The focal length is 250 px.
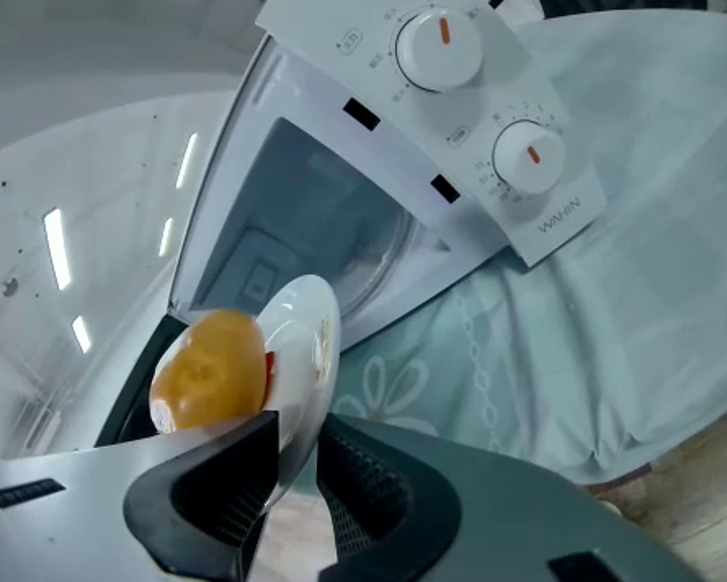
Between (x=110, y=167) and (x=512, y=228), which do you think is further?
(x=110, y=167)

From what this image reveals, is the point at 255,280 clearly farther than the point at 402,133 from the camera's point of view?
Yes

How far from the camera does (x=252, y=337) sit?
12.7cm

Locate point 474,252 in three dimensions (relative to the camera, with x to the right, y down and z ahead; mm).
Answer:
(99, -33, 218)

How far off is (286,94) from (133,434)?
376 millimetres

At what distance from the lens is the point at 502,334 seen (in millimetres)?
195

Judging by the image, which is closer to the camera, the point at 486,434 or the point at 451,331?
the point at 486,434

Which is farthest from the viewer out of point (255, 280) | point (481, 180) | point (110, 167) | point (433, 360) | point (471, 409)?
point (110, 167)

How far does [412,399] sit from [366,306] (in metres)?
0.11

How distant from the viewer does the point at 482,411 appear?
17.5 cm

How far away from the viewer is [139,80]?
0.86 m

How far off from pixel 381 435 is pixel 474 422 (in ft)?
0.43

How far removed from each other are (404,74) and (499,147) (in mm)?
66

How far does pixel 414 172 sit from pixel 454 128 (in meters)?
0.05

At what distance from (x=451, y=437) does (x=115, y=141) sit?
13.807ft

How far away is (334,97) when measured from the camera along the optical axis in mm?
130

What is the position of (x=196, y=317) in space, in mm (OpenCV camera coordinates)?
(-228, 39, 289)

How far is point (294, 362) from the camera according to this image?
0.13 meters

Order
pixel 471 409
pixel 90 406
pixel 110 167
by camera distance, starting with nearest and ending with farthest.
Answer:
pixel 471 409, pixel 110 167, pixel 90 406

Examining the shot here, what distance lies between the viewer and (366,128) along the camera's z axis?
0.15 meters

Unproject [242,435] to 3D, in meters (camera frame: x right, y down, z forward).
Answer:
(-0.040, 0.052, 0.073)

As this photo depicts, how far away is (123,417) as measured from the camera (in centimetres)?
18.2

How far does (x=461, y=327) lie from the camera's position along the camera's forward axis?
9.05 inches
